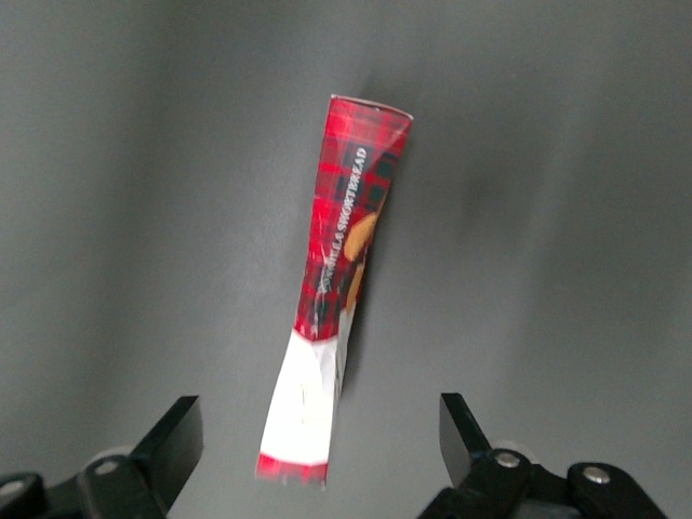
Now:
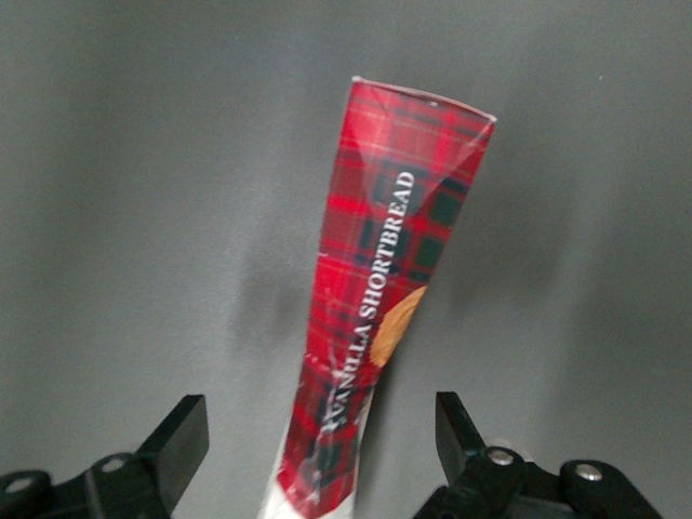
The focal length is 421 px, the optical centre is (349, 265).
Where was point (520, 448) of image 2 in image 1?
[461, 344]
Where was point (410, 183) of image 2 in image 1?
[364, 155]
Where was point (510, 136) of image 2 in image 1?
[450, 120]
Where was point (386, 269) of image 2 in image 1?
[352, 204]
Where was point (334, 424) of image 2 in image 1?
[325, 290]
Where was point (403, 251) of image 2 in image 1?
[361, 193]
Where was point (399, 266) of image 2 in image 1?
[359, 202]
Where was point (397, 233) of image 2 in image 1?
[357, 183]
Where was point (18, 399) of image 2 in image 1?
[105, 315]
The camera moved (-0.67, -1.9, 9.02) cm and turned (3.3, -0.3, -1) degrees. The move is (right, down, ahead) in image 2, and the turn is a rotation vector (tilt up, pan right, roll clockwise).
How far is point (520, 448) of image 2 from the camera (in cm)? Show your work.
In image 1: (461, 344)
Lens distortion: small
Without the rotation = (461, 344) rotated by (-3.3, 0.3, 1) degrees = (463, 372)
Disparity in y = 372 - 448 = -76 px
Pixels from centre = 372 - 265 = 107 px
Depth = (focal length * move down - pixels from centre * move ahead) / disparity = (421 * (-1.9) - 107 * 9.02) / (-76) = (-799.9 - 965.14) / (-76) = -1765.04 / (-76) = 23.2 cm
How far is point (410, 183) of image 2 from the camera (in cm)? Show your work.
In image 1: (364, 155)
Lens distortion: small
Without the rotation = (364, 155) rotated by (-3.3, 0.3, 1) degrees = (368, 181)
Disparity in x = 368 - 410 = -42 px
Pixels from centre = 368 - 349 = 19 px
Depth = (focal length * move right - pixels from centre * move ahead) / disparity = (421 * (-0.67) - 19 * 9.02) / (-42) = (-282.07 - 171.38) / (-42) = -453.45 / (-42) = 10.8 cm
